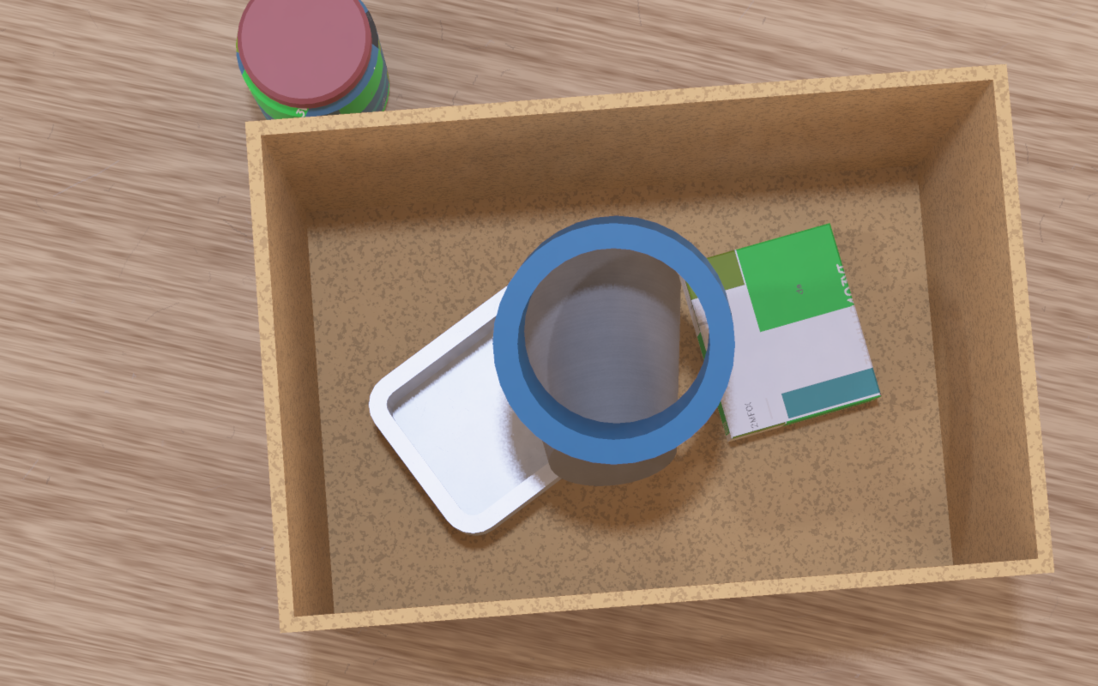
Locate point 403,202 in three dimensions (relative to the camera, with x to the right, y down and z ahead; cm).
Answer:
(-6.8, -6.6, 129.2)

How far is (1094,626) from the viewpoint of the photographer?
4.214ft

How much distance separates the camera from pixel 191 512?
1.287 metres

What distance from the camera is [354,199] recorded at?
1269mm

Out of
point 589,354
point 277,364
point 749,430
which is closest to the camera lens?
point 277,364

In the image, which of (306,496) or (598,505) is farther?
(598,505)

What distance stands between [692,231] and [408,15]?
170 millimetres

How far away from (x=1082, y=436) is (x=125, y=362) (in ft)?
1.475

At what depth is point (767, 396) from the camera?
1261 mm

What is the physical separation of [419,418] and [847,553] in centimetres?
20.9

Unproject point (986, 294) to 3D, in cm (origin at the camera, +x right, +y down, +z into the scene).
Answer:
(18.0, -2.0, 113.7)

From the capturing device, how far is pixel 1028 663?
4.208ft

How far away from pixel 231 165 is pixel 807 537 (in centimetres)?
32.2

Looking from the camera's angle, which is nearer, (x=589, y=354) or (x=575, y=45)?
(x=589, y=354)

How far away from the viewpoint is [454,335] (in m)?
1.236

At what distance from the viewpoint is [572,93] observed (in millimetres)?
1306

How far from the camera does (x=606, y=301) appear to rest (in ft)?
3.808
